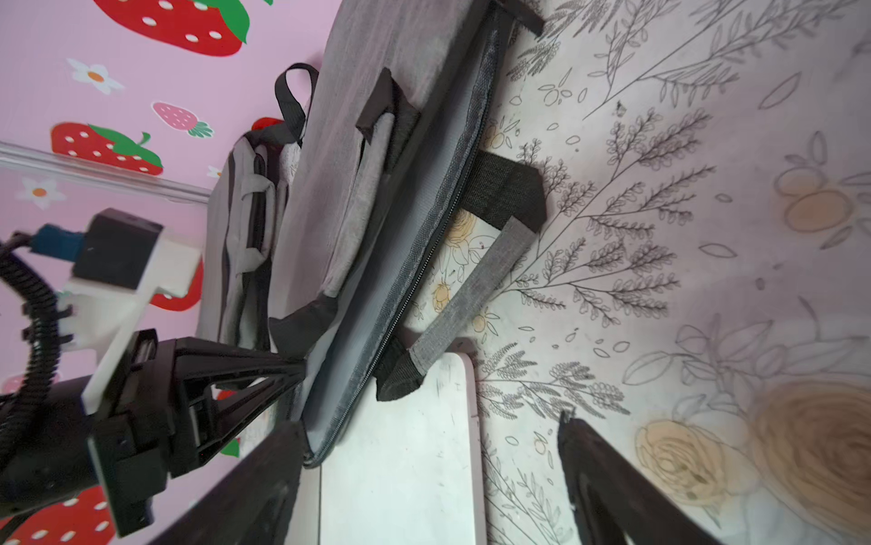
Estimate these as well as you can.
- gripper lateral delta to the silver laptop @ (400, 453): Left: 2.2 centimetres.
- the silver laptop @ (400, 453) offset from the jaw tips along pointing direction: 7.6 centimetres.
